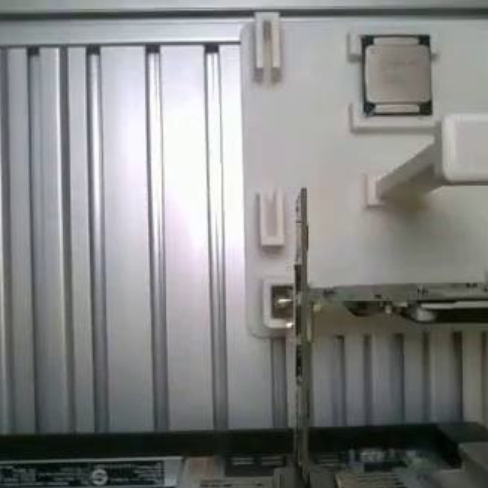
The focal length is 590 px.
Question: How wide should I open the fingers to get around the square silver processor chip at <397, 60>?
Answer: 4.4 centimeters.

